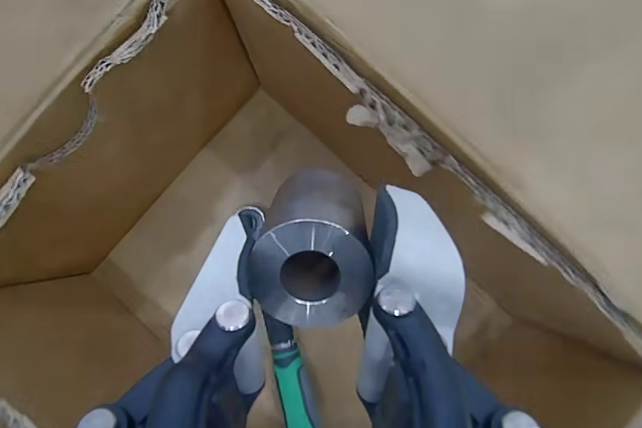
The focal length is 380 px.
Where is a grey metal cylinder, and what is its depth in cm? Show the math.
Position in the image: (310, 257)
Opposite edges: (250, 257), (367, 240)
Apparent span = sqrt((367 - 250)^2 + (257 - 240)^2) = 118 px
Physical span: about 3.3 cm
Distance from the camera = focal length * physical span / apparent span = 380 * 3.3 / 118 = 10.6 cm
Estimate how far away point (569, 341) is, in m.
0.227
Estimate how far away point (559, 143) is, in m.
0.152
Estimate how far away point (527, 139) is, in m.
0.154
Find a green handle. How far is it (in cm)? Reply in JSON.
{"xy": [296, 395], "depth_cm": 28.8}
